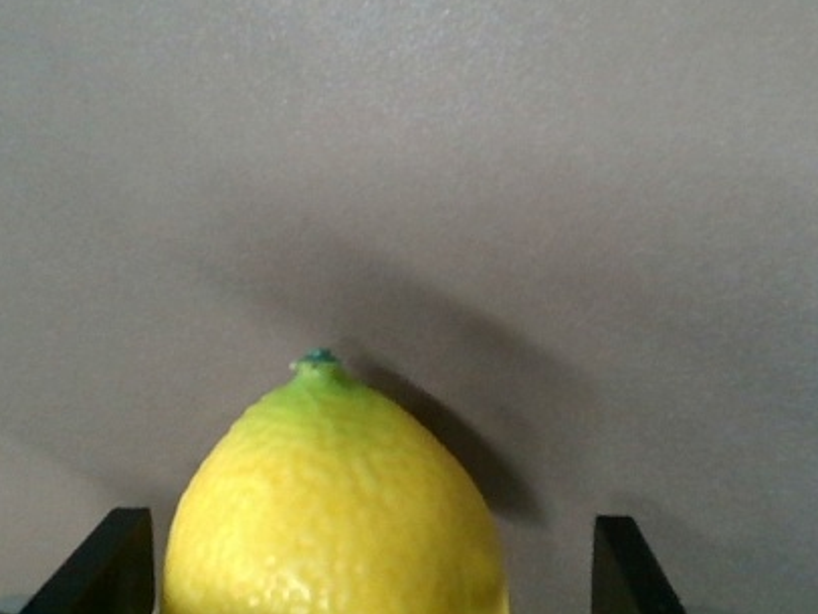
range to the lemon @ (338, 576) from gripper tips: 4.7 centimeters
